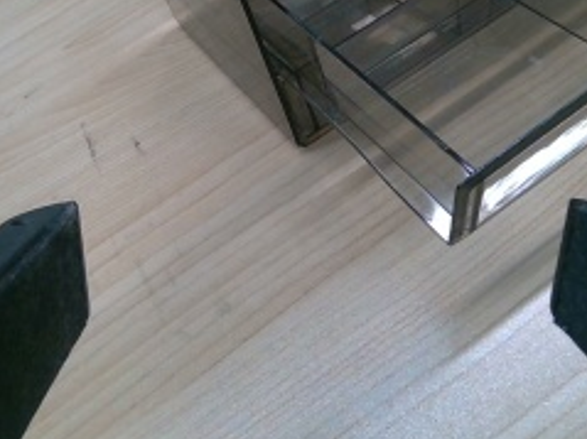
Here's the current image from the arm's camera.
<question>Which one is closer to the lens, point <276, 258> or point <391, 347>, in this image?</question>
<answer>point <391, 347></answer>
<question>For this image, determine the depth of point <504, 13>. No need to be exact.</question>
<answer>Roughly 22cm from the viewpoint.</answer>
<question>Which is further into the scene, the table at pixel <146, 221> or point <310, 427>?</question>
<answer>The table at pixel <146, 221>.</answer>
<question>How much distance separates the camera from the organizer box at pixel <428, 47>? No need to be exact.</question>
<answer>Somewhere near 21cm.</answer>
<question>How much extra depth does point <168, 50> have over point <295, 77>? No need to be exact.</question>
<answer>Point <168, 50> is 10cm farther back.</answer>
